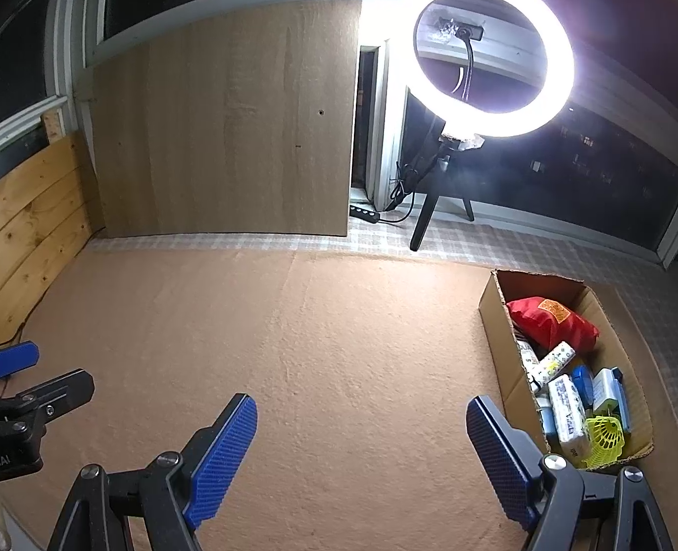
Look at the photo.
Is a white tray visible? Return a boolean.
false
Is the camera closer to the cardboard box than to pixel x=373, y=520? Return a boolean. Answer "null" if you can't see it.
false
From this vantage point, how far off is pixel x=451, y=412 in millimetres? Digits only.
268
Locate a red bag with one point. Answer "null" if you can't see it.
x=551, y=321
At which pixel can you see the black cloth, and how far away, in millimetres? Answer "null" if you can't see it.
null
